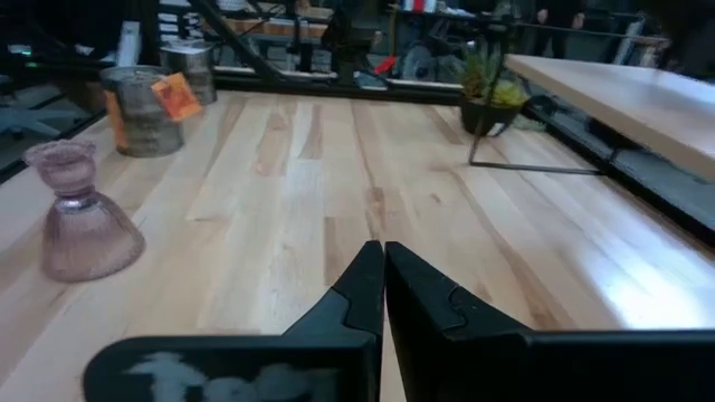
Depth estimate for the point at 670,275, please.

Maybe 33.5 cm.

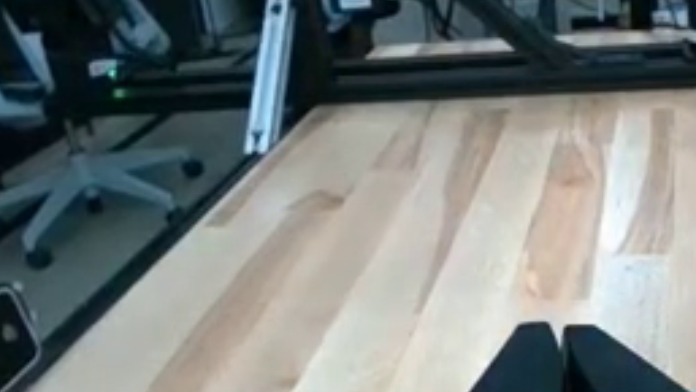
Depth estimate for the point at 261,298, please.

Maybe 51.3 cm.

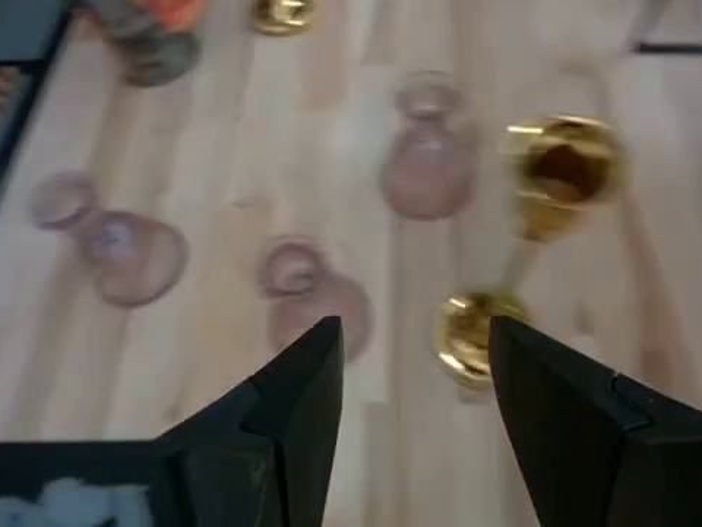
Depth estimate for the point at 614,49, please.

Maybe 38.6 cm.

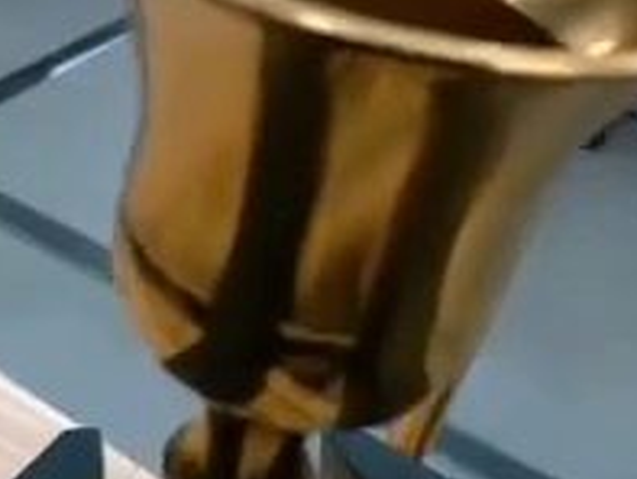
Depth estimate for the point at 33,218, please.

Maybe 194.6 cm.

